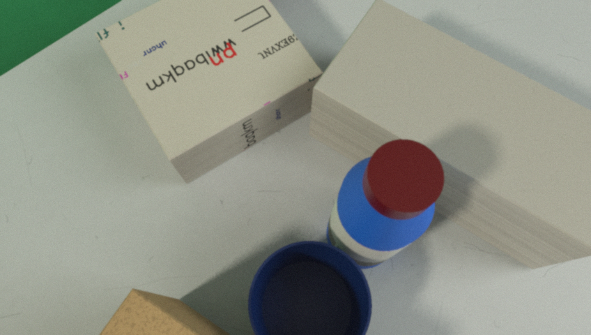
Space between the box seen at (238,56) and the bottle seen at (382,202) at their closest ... 66 millimeters
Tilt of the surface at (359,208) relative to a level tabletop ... 70 deg
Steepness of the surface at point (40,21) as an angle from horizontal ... 90 deg
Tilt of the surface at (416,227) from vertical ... 20 deg
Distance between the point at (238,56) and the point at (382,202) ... 148 millimeters
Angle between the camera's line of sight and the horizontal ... 72 deg
